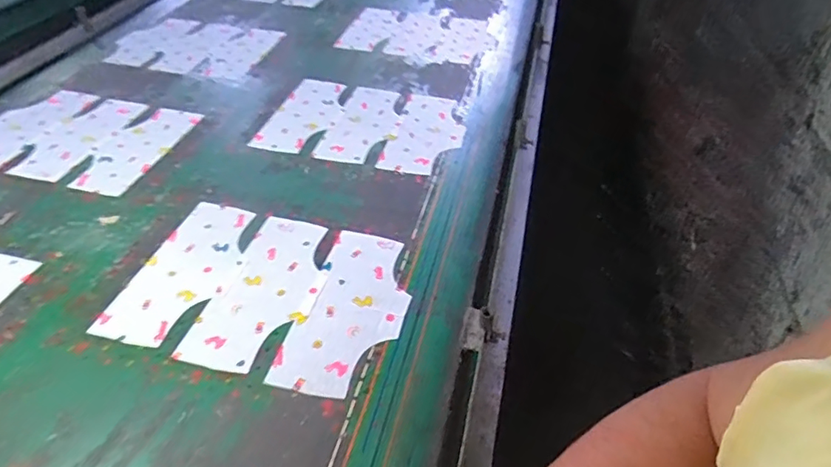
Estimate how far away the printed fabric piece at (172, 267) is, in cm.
86.3
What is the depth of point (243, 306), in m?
0.833
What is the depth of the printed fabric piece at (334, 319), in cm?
80.7
